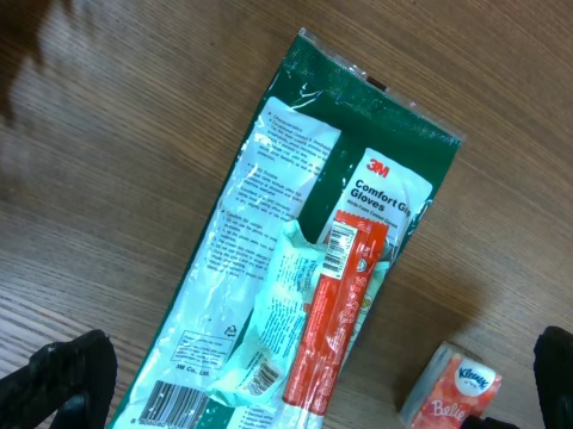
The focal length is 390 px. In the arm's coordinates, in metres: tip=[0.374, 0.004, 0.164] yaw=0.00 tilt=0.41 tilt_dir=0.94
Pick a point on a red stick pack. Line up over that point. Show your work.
Red stick pack: pixel (336, 304)
Where the gripper would land: (269, 237)
Error right in the image ~ 0.036 m
Error up in the image ~ -0.035 m
Image right, in the arm's axes = (cos(yaw), sin(yaw)) = (cos(0.00), sin(0.00)) = (1.000, 0.000)
Image up, in the arm's axes = (-sin(yaw), cos(yaw)) = (0.000, 1.000)
Move = error right * image right + error up * image up = 0.036 * (1.000, 0.000) + (-0.035) * (0.000, 1.000) = (0.036, -0.035) m
Goal = tip + move = (0.374, 0.004) + (0.036, -0.035) = (0.410, -0.031) m
Length of the move = sqrt(0.036**2 + (-0.035)**2) = 0.050 m
Already lined up (within 0.02 m)? 0.050 >= 0.02, so no
